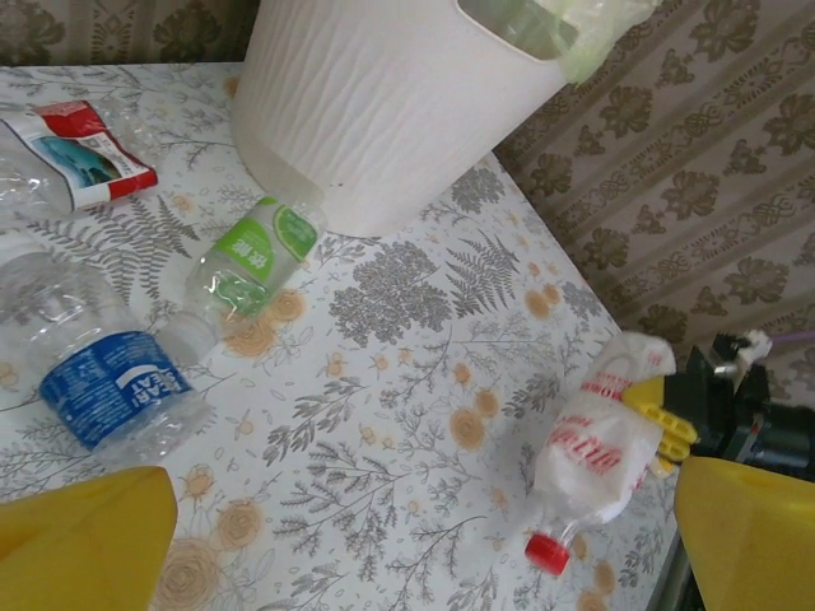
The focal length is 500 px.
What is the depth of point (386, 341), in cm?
46.3
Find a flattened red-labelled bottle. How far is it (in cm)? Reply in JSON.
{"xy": [64, 145], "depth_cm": 33.8}
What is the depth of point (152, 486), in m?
0.088
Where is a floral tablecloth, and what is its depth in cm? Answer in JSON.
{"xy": [408, 331], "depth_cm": 48.4}
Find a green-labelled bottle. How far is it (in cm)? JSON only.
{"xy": [256, 255], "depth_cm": 36.1}
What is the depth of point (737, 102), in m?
0.584
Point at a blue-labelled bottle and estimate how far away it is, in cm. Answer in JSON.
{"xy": [112, 388], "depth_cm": 27.0}
